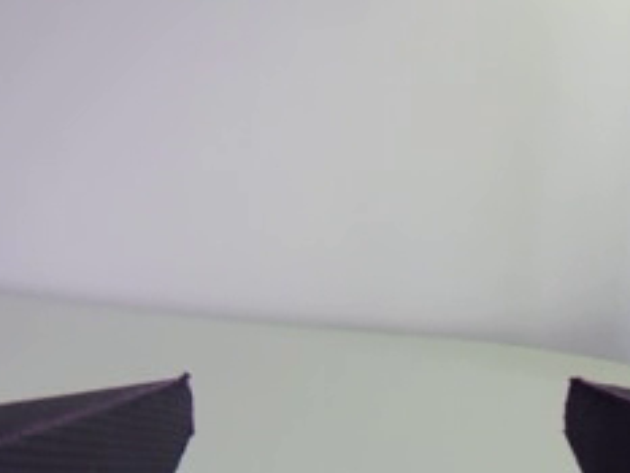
Question: Distance from camera: which is greater, pixel column 531, row 112 or pixel column 93, row 414?
Answer: Pixel column 531, row 112

Question: How far away does pixel column 566, row 47 sit from the point where this was shot?
Answer: 28.8 inches

Question: Estimate, in the real 3D scene, the distance from pixel column 504, row 87 to pixel column 482, row 433.
Answer: 17.5 inches

Question: What is the distance between pixel column 566, row 47 and pixel column 298, row 452, measured point to point?
Answer: 23.6 inches

Question: Find the distance between pixel column 123, row 231 and pixel column 531, row 112.
Answer: 22.1 inches

